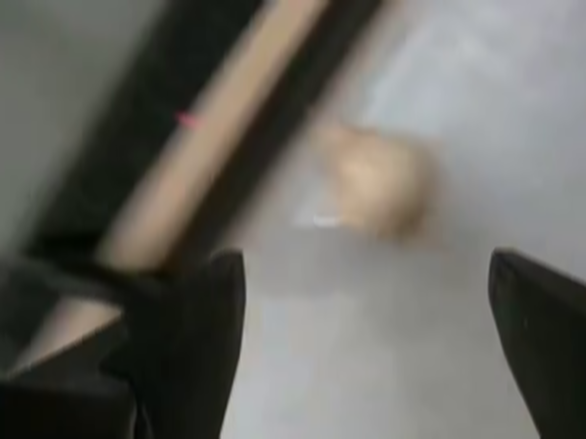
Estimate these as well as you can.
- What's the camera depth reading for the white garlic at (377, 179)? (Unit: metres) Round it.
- 0.19 m
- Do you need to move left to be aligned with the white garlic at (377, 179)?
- No
